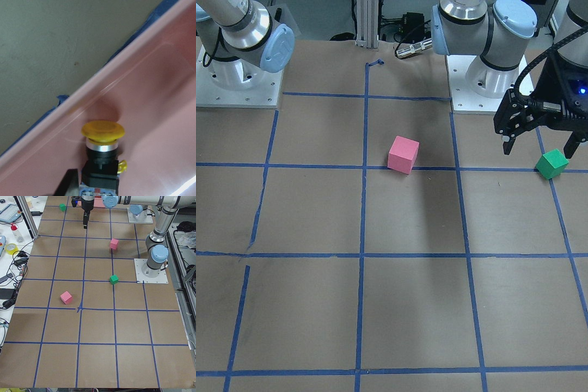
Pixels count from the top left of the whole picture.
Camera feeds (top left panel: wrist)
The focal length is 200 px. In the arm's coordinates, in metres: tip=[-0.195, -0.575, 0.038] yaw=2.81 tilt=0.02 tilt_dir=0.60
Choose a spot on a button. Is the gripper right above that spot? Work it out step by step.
Button: at (101, 160)
Spot straight below the gripper: (134, 154)
Offset right in the picture ≈ -0.030 m
Offset up in the picture ≈ 0.007 m (measured parallel to the ground, though from here the point appears below the landing spot)
Picture right, in the arm's axes = (cos(yaw), sin(yaw)) = (cos(2.81), sin(2.81)) = (-0.946, 0.326)
Picture up, in the arm's axes = (-sin(yaw), cos(yaw)) = (-0.326, -0.946)
Move = offset right × picture right + offset up × picture up = -0.030 × (-0.946, 0.326) + 0.007 × (-0.326, -0.946) = (0.026, -0.016) m
Goal = tip + move = (-0.195, -0.575) + (0.026, -0.016) = (-0.169, -0.591) m
Length of the move = √(0.026² + (-0.016)²) = 0.031 m
Lined up (within 0.02 m)? 0.031 ≥ 0.02, so no
